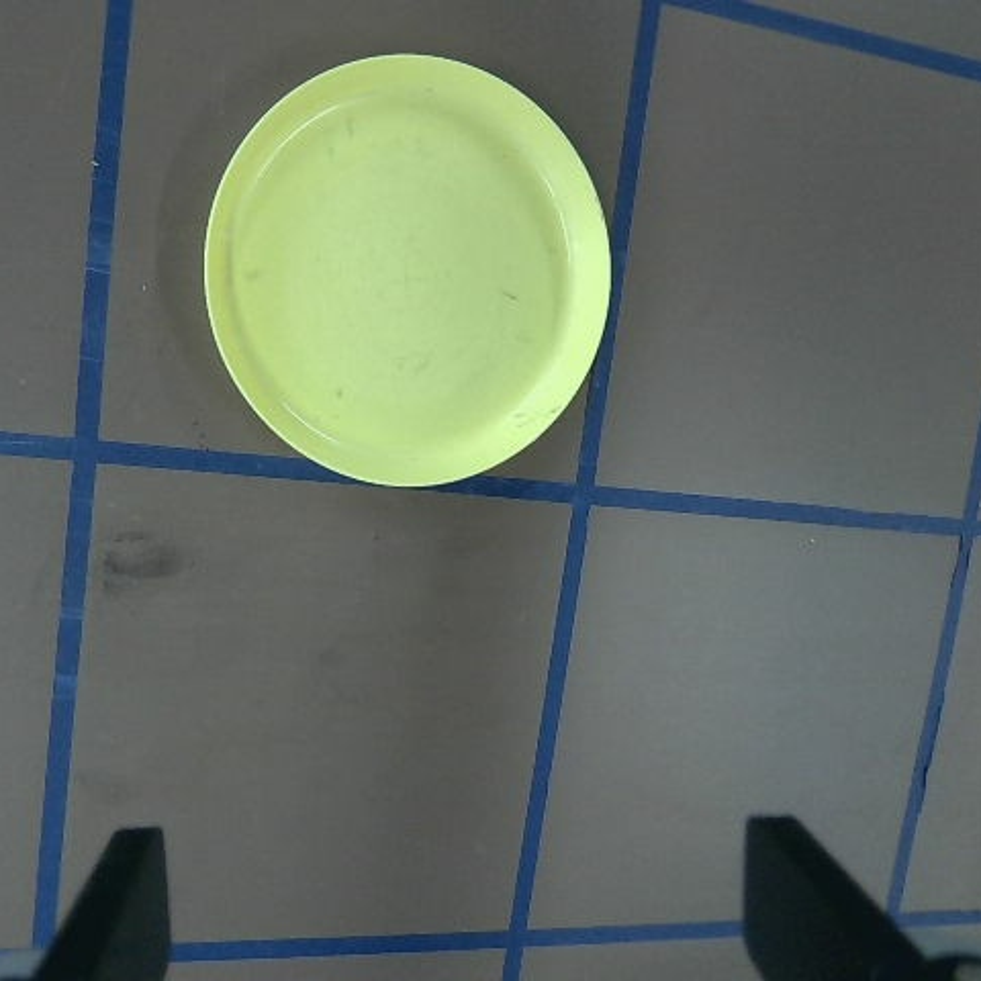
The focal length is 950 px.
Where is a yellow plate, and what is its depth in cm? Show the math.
Position in the image: (405, 250)
Edges: (406, 56), (406, 485)
Apparent size = 485 - 56 = 429 px
Real size ≈ 18.6 cm
Distance = focal length × real size / apparent size = 950 × 18.6 / 429 = 41.2 cm
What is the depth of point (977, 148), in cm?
49.3
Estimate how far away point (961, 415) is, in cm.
51.6
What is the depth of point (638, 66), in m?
0.443
